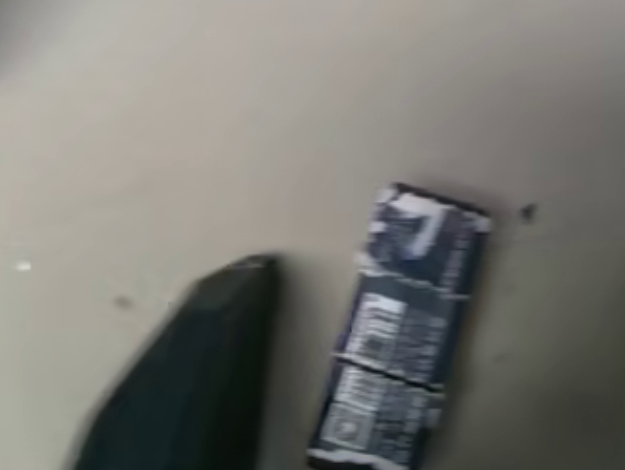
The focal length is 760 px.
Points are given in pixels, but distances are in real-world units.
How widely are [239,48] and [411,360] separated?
5.9cm

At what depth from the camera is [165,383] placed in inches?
3.53

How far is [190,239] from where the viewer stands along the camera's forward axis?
0.404 feet

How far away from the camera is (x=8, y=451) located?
12.1 centimetres

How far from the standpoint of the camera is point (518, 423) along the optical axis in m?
0.113

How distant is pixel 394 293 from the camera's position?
10.6cm

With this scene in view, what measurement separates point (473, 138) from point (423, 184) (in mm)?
11

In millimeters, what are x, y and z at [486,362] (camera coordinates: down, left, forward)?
(20, -27, 115)

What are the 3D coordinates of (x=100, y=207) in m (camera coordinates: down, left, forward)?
(-0.004, 0.034, 0.126)

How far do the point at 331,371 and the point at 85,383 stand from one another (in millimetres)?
41

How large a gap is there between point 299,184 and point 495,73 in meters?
0.037

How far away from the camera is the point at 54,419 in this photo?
121 millimetres

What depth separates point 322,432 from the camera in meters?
0.106

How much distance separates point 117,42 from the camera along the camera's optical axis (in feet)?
0.425

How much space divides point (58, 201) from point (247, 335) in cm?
4.4

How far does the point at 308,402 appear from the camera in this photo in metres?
0.117

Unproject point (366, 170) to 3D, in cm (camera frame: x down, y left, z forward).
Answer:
(-1.0, -0.9, 12.1)

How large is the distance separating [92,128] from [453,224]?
2.44 inches
